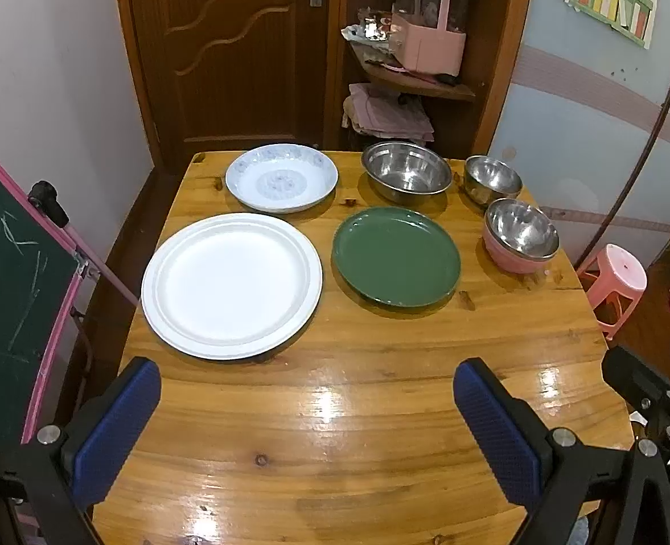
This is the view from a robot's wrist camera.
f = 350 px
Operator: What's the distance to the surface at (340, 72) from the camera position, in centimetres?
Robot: 128.6 centimetres
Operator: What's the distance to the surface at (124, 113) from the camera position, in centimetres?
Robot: 116.7 centimetres
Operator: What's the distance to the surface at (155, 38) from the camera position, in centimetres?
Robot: 107.1 centimetres
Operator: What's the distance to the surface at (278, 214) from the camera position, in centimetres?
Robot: 51.7 centimetres
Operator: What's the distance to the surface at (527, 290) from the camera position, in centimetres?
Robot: 46.3 centimetres
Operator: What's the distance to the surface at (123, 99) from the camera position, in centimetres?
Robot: 113.7 centimetres
